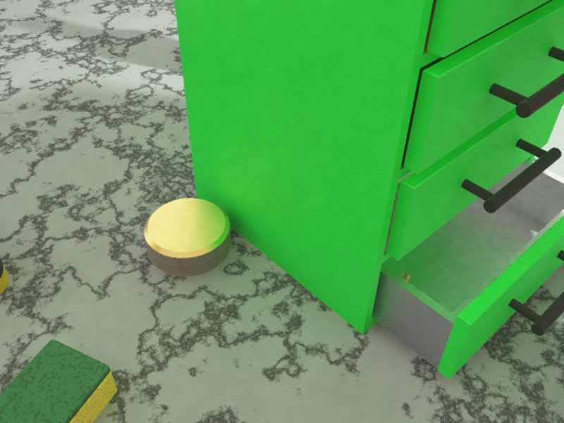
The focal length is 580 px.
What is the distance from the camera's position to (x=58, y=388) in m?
0.44

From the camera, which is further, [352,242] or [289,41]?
[352,242]

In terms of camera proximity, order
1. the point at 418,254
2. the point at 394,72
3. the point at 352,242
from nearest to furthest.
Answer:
the point at 394,72, the point at 352,242, the point at 418,254

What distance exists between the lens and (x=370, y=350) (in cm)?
51.2

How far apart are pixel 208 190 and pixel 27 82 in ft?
1.30

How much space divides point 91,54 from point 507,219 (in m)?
0.66

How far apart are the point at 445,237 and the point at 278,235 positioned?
0.18 metres

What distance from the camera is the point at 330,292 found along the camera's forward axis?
0.53 metres

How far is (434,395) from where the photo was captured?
0.48 metres

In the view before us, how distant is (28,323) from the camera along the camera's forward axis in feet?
1.73

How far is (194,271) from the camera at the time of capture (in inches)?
22.12

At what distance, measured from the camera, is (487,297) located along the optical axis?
17.61 inches

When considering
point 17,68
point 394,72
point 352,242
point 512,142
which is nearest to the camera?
point 394,72

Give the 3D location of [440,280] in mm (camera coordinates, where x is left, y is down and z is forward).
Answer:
(-153, 67, 557)

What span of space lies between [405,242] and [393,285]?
0.05 meters

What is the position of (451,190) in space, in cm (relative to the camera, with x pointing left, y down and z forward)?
(-13.5, -1.7, 46.0)

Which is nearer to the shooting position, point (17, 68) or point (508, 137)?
point (508, 137)

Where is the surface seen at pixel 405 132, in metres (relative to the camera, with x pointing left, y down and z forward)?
(-0.080, -0.052, 0.378)

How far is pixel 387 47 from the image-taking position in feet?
1.15

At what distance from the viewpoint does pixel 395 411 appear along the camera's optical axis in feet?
1.54

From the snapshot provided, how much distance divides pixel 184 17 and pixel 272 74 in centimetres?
11.4

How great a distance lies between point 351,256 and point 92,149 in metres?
0.40
